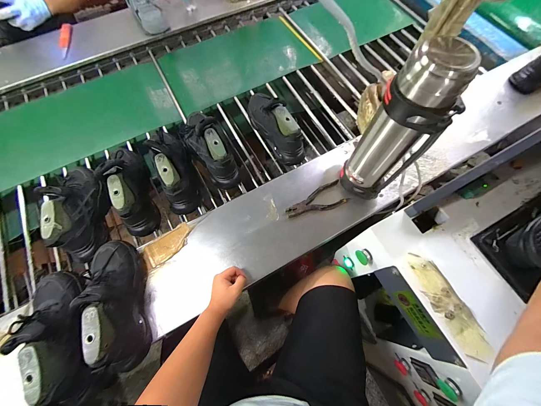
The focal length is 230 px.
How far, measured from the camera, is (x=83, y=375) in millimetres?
474

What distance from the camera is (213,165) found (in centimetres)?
68.8

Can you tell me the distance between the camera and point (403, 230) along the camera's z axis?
517 mm

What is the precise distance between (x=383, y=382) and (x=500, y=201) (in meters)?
0.858

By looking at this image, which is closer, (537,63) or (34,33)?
(537,63)

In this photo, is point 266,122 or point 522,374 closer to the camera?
point 522,374

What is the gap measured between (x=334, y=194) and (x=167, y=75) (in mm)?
802

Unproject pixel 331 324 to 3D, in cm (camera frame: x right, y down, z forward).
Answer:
(15.6, 30.7, 59.4)

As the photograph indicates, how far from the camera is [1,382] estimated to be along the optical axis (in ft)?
1.714

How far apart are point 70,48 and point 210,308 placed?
3.814 feet

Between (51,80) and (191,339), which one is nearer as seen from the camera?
(191,339)

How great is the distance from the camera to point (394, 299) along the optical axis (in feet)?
1.789

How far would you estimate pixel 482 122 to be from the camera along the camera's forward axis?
81.0cm

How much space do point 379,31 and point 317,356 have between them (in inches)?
52.33

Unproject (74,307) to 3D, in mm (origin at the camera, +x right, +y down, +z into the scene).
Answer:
(-372, 198, 445)

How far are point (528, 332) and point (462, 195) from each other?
0.345 meters

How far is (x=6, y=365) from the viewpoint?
1.775 ft

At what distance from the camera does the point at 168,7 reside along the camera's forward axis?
101.9 centimetres

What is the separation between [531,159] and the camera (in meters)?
0.577

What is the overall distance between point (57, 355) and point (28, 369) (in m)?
0.040

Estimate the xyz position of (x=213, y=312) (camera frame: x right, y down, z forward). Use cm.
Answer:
(-12.4, 23.8, 51.0)

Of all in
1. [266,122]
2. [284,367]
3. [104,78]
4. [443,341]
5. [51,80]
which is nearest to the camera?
[443,341]

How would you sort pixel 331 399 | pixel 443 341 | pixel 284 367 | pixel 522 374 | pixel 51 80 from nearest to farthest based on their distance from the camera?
pixel 522 374, pixel 443 341, pixel 331 399, pixel 284 367, pixel 51 80
